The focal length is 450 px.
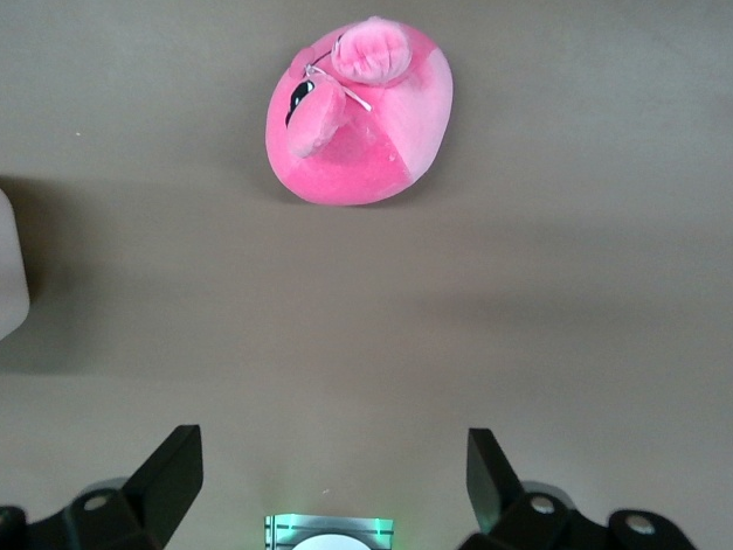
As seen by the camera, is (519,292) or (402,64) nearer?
(402,64)

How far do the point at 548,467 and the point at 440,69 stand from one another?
563 mm

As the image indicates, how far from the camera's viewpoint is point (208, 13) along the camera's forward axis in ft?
1.480

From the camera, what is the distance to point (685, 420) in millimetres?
622

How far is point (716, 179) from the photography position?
511 millimetres

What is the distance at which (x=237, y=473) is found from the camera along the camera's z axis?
2.118 feet

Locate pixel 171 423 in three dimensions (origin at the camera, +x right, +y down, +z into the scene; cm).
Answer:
(-26.7, 20.3, 61.6)

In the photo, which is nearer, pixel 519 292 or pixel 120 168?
pixel 120 168

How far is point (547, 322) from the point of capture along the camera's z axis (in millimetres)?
570

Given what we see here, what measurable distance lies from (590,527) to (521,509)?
1.7cm

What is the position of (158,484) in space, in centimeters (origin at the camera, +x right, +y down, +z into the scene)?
(-5.5, 5.5, 11.8)

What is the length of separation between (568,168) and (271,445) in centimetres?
52.3

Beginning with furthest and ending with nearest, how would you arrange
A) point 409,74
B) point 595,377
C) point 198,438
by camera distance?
point 595,377
point 409,74
point 198,438

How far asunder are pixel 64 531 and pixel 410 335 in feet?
1.613

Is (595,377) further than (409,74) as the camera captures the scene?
Yes

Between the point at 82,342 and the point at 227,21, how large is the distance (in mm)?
425

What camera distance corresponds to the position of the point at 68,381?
0.592 m

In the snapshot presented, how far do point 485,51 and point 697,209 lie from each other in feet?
1.022

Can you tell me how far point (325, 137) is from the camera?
0.313 meters

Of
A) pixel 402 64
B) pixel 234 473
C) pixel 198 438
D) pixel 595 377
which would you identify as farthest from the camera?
pixel 234 473

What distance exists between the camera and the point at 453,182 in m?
0.510

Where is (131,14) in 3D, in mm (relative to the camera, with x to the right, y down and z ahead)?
(-236, -262, 451)

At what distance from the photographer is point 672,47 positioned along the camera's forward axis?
0.465m
